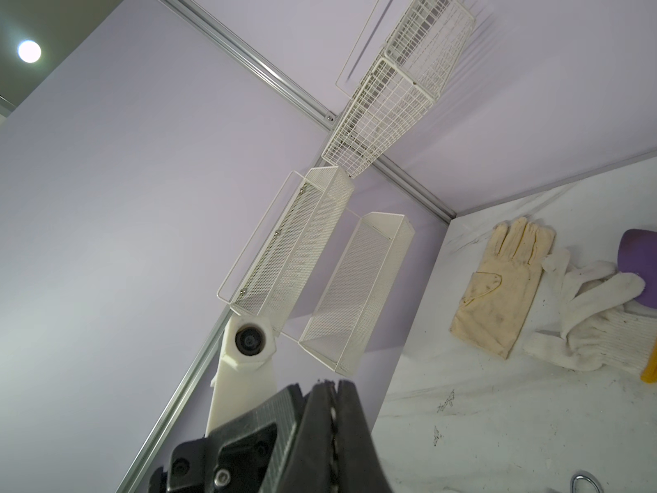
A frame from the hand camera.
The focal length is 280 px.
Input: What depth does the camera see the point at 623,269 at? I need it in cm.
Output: Around 34.3 centimetres.
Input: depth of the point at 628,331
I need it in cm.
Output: 31.5 centimetres or so.
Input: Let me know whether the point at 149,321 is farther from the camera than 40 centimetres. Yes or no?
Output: Yes.
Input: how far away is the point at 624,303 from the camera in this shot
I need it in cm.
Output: 33.3 centimetres, roughly.
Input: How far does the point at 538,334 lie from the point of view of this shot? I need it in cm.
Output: 39.5 centimetres or so.
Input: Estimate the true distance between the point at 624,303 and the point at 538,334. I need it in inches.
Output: 3.9 inches
